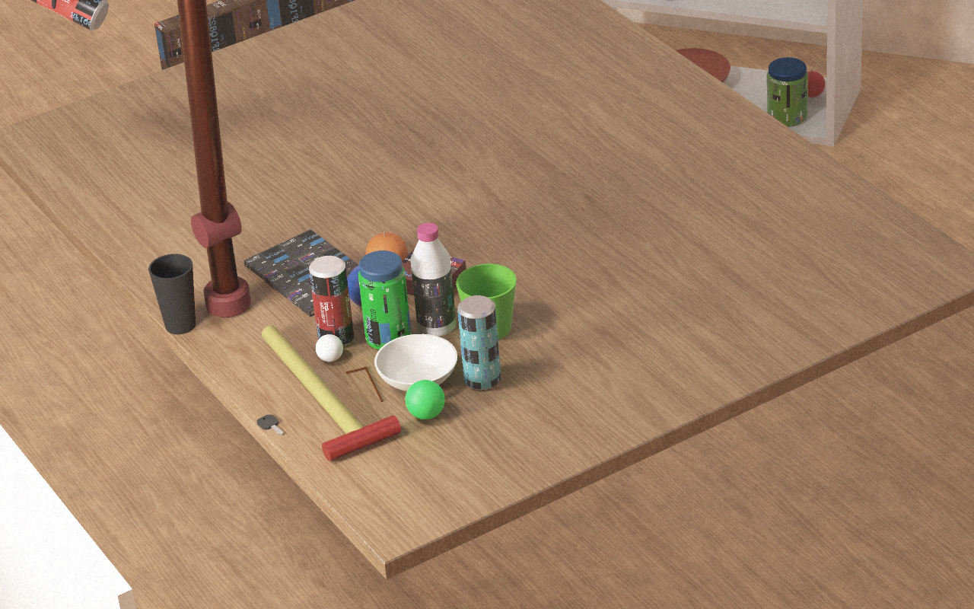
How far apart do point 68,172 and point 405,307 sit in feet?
2.541

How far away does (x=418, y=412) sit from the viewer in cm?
361.5

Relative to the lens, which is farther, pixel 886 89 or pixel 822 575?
pixel 886 89

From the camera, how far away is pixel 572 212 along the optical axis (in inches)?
158.98

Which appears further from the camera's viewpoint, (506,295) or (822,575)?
(822,575)

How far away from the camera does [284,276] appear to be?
3933 mm

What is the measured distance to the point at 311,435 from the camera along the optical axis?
363.0 centimetres

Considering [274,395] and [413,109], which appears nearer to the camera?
[274,395]

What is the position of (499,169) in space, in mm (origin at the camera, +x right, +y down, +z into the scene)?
(20, -216, 4153)

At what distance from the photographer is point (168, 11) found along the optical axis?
6.298m

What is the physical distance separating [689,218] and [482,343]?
0.520 metres

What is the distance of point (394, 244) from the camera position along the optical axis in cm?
390.6

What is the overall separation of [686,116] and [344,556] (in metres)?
1.030

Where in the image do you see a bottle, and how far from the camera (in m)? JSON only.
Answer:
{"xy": [432, 283], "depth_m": 3.744}

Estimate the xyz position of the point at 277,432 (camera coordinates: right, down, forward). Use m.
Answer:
(-0.294, 0.180, 3.638)

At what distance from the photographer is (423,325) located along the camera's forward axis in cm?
379.6

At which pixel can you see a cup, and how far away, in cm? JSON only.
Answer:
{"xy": [491, 288], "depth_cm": 380.6}

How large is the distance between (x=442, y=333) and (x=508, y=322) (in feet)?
0.330

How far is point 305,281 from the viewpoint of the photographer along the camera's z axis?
3.919 meters
